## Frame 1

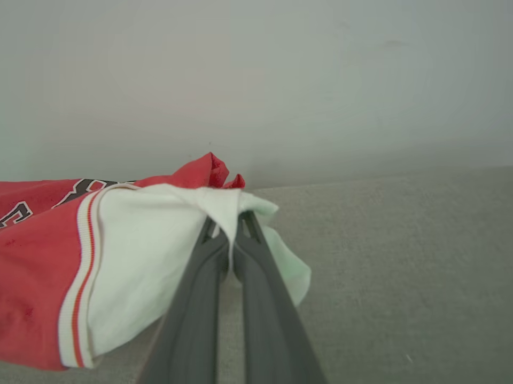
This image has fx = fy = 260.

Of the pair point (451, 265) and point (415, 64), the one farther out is point (415, 64).
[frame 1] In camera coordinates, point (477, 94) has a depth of 34.8 cm.
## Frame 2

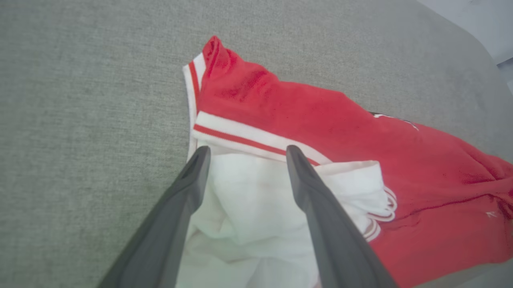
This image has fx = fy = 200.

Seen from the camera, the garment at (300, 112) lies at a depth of 15.6 cm.
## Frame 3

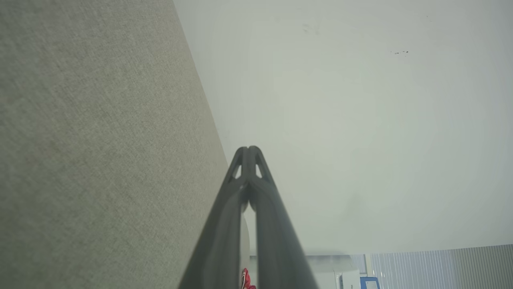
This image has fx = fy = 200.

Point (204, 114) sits 36.9 cm from the camera.
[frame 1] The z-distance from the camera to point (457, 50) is 30.8 cm.
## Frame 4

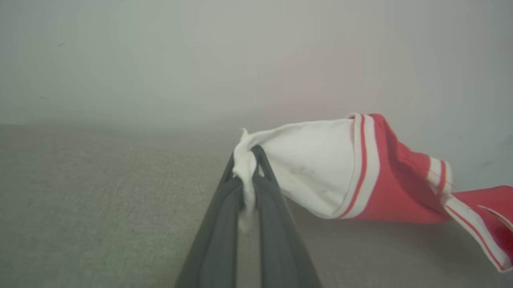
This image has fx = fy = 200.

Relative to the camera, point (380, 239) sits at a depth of 23.7 cm.
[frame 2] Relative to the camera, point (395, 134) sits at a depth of 18.0 cm.
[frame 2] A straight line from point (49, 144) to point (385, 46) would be 33.4 cm long.
